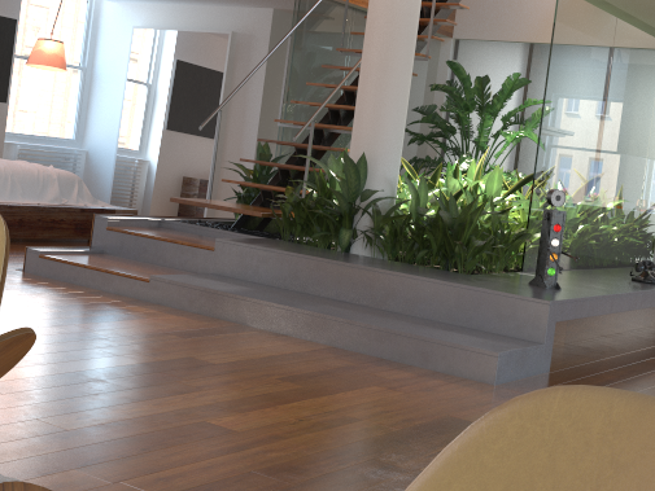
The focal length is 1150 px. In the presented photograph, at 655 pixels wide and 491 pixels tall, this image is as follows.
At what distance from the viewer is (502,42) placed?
37.4 feet

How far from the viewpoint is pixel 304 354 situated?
557 centimetres

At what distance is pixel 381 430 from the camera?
13.9ft

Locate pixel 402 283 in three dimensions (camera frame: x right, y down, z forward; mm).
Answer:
(403, 201, 6382)

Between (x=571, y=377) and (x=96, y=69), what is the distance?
314 inches

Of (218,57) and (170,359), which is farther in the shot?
(218,57)

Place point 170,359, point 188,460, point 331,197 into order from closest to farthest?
point 188,460
point 170,359
point 331,197

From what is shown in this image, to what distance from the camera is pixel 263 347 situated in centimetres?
559

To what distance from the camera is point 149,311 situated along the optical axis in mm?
6189

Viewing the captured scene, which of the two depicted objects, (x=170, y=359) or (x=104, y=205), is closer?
(x=170, y=359)

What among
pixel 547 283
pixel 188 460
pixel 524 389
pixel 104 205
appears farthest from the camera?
pixel 104 205

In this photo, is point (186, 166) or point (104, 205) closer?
point (104, 205)

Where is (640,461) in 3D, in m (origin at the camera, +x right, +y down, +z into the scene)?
(0.34, 0.23, 1.32)

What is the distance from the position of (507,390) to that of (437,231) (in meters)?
1.67

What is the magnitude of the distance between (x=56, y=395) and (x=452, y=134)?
6.72m

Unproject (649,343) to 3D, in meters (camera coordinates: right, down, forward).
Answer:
(2.07, 0.63, 7.83)

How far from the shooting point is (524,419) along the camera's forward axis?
141cm

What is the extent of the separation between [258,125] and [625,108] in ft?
12.8

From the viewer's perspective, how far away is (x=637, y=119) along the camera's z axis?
9.18 m

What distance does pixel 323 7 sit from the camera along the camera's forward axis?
962 centimetres

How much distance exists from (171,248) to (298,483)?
3926mm

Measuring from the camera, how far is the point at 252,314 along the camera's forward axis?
6.16 metres

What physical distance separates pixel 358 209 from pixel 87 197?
3329mm
